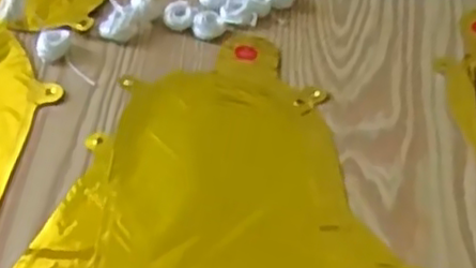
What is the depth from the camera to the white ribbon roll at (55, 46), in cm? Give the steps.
Edge pixels: (35, 46), (70, 46)
True size across the line of sight ≈ 2.3 cm
Apparent size = 70 − 35 = 35 px
Focal length ≈ 730 px
Depth = focal length × true size / apparent size = 730 × 2.3 / 35 = 48.0 cm
